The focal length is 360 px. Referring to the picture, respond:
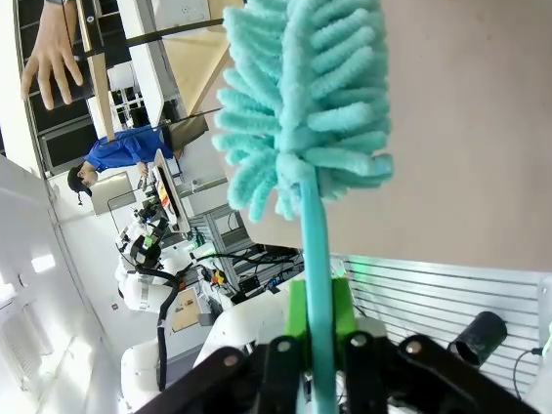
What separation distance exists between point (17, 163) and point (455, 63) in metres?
5.539

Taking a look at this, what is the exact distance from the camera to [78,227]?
5122 millimetres

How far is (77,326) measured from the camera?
419.5 cm

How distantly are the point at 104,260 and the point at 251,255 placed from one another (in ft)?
12.931

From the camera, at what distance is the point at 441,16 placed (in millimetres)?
324

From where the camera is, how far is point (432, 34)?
13.62 inches

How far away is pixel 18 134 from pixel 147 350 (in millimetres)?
5037

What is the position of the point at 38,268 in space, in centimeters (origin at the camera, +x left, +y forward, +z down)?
(292.0, 365.4, 75.7)

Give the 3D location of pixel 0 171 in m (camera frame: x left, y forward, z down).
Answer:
(3.277, 3.314, -0.419)

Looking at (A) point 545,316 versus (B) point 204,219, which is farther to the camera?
(B) point 204,219

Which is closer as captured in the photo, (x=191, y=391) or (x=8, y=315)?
(x=191, y=391)

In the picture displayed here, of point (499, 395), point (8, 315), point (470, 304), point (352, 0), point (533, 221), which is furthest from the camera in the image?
point (8, 315)

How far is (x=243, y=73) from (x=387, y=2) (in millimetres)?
348

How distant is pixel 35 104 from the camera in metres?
4.576

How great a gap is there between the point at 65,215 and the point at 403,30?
589.0cm

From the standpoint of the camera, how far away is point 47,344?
294.8cm

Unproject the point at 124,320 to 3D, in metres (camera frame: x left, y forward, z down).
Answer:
(2.582, 5.488, 1.948)

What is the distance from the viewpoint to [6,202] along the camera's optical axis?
3.262m

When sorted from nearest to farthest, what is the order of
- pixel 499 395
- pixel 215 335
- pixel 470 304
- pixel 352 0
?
pixel 499 395
pixel 352 0
pixel 470 304
pixel 215 335

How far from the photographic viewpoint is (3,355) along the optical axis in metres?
1.973

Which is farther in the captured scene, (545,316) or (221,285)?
(221,285)

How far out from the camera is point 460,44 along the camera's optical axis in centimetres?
32.0

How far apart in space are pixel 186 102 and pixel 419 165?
1.520 feet
